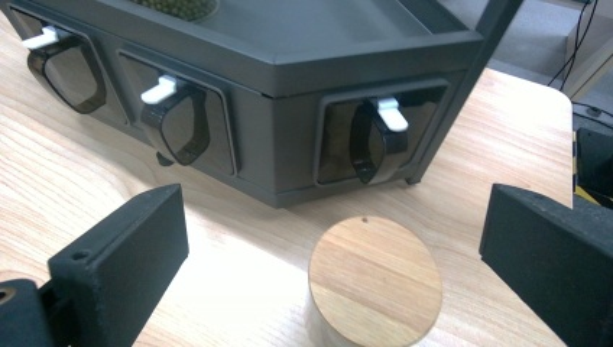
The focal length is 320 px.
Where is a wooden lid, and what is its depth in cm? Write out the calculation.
Position in the image: (375, 278)
Opposite edges: (308, 281), (440, 281)
Apparent size = 440 − 308 = 132 px
True size ≈ 6.3 cm
Depth = focal length × true size / apparent size = 320 × 6.3 / 132 = 15.3 cm
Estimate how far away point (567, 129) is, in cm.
33.7
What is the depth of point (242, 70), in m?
0.155
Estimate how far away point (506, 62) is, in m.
1.530
